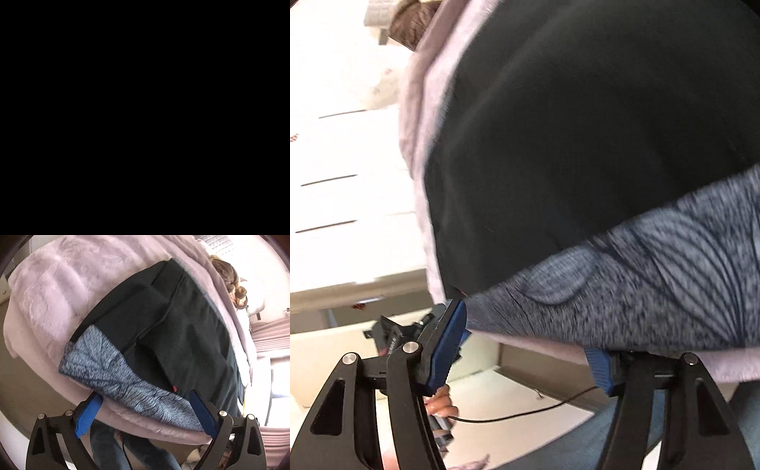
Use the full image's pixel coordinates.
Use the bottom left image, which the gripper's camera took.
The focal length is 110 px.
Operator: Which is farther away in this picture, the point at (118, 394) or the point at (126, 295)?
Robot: point at (126, 295)
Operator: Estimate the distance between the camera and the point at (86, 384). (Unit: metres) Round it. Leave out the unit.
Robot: 0.09
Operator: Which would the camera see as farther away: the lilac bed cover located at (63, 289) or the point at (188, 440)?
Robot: point at (188, 440)
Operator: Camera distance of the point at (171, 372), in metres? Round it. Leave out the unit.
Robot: 0.14
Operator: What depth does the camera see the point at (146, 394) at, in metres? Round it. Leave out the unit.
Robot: 0.11
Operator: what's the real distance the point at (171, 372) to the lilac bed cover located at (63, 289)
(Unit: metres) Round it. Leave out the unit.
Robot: 0.17
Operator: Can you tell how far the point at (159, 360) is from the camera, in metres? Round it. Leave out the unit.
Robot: 0.13
